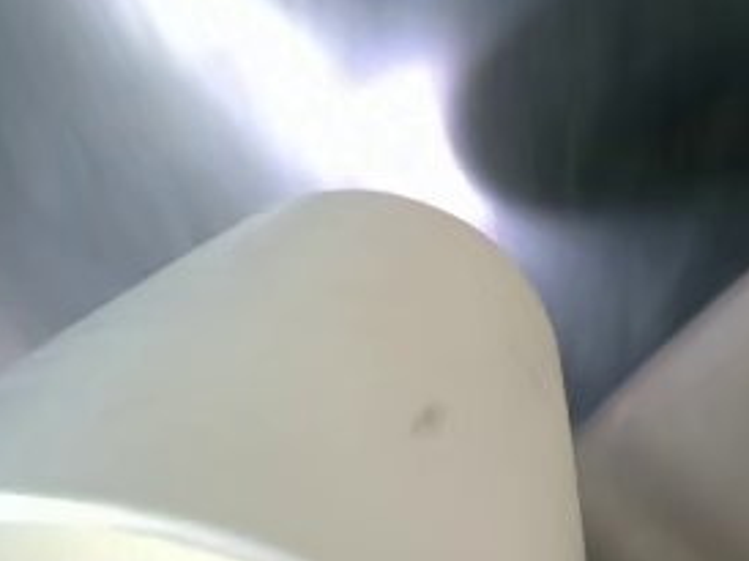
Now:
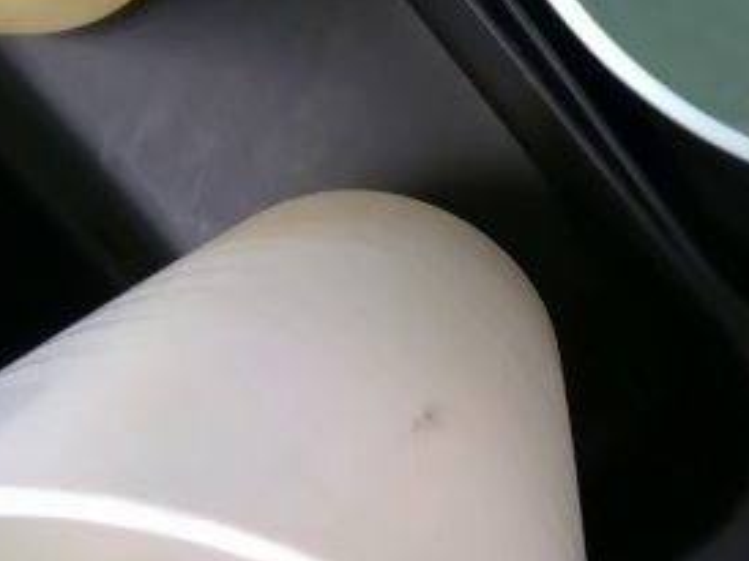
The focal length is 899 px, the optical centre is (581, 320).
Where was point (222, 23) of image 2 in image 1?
out of view
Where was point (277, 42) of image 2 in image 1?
out of view
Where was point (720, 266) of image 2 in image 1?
out of view
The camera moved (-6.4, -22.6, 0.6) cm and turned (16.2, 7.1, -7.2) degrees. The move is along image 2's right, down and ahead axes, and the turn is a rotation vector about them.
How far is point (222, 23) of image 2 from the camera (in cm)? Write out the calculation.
Same point in image 1: out of view, so can't triangulate
Depth by eye: about 14.7 cm
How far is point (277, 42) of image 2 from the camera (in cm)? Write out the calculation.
Same point in image 1: out of view, so can't triangulate
Depth by eye: about 14.7 cm
